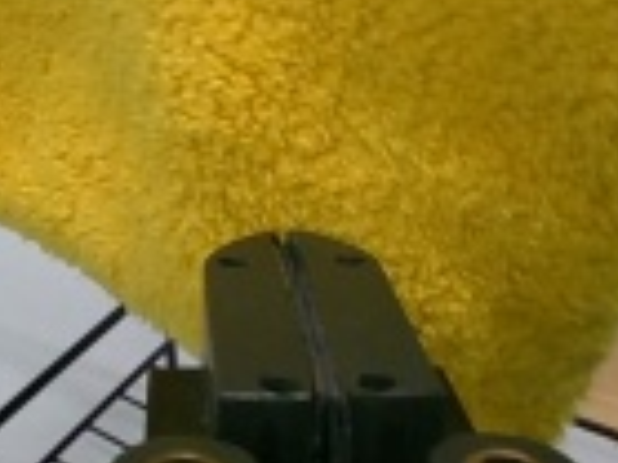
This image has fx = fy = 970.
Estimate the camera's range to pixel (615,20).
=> Around 11 cm
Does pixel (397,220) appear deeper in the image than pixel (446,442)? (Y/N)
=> Y
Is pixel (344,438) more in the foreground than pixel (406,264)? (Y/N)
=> Y
